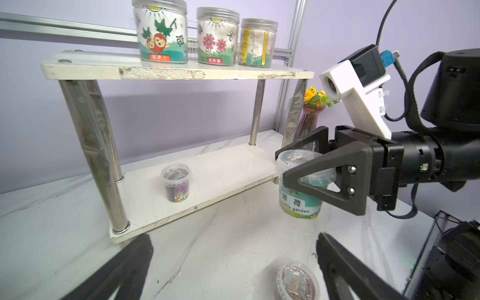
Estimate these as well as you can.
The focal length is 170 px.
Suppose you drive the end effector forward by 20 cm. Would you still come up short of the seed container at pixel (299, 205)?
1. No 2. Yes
1.
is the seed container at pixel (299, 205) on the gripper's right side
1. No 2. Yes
2.
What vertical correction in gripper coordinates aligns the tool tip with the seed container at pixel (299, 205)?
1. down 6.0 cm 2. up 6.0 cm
1.
